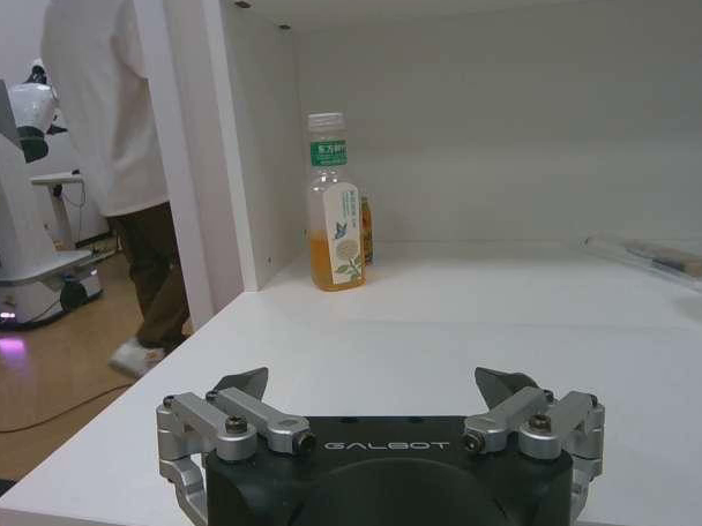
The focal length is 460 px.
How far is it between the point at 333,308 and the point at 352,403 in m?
0.191

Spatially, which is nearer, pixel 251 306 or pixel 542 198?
pixel 251 306

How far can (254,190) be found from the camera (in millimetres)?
553

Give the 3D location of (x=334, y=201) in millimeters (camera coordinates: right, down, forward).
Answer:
(-19, -69, 515)

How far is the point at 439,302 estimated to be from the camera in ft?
1.637

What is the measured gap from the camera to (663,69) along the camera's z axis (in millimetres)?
608

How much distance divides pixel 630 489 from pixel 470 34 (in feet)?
1.976

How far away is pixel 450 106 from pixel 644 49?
258 millimetres

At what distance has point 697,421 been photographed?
277mm

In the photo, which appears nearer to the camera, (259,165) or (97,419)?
(97,419)

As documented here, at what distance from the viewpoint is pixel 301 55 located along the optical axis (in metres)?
0.696

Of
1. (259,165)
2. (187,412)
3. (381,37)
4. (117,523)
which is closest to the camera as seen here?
(187,412)

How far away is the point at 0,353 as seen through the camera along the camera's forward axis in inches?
85.46

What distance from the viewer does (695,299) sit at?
0.462 metres

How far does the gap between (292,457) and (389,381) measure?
21.9cm

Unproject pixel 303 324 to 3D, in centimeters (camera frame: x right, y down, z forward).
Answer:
(-4.9, 6.3, 46.2)

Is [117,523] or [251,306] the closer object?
[117,523]

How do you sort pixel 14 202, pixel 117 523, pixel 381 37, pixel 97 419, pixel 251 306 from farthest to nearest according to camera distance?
pixel 14 202 → pixel 381 37 → pixel 251 306 → pixel 97 419 → pixel 117 523

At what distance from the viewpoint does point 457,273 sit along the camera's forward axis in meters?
0.586

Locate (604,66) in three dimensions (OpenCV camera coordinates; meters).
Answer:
(0.345, -0.268, 0.621)

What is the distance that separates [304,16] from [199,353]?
1.473ft

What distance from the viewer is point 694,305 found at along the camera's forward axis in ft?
1.470

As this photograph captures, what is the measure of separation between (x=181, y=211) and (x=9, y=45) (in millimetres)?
3977
